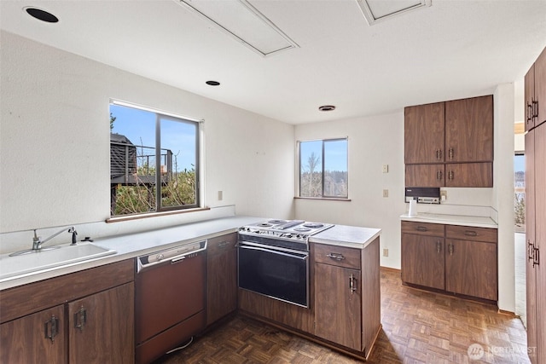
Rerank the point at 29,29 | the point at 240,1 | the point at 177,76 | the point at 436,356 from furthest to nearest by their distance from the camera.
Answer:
the point at 177,76, the point at 436,356, the point at 29,29, the point at 240,1

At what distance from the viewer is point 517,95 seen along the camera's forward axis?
312 centimetres

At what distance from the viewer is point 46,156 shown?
187cm

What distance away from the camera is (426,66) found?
2.22 m

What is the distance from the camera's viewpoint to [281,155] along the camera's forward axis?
4438 mm

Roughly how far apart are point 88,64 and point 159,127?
78 cm

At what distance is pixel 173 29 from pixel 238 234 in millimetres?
1779

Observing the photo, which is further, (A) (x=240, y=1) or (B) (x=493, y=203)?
(B) (x=493, y=203)

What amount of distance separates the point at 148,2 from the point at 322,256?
2026 millimetres

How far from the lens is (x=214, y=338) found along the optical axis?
2.28 meters

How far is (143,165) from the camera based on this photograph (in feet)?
8.54

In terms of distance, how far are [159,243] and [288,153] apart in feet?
9.98

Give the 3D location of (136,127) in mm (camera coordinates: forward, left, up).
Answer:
(2551, 1334, 532)

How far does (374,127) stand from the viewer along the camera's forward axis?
3.99 m

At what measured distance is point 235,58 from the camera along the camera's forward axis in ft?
6.79

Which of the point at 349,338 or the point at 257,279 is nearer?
the point at 349,338

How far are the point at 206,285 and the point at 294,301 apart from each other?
0.78 meters

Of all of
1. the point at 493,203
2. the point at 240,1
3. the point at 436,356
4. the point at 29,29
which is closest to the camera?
the point at 240,1

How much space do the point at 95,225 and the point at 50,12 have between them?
1462 mm

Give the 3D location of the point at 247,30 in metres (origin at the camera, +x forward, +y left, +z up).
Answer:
(1.68, 0.16, 0.98)

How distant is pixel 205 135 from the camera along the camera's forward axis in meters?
3.06

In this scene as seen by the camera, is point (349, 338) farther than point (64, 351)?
Yes

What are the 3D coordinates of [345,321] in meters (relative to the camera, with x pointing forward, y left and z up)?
(2.02, -0.56, -1.08)
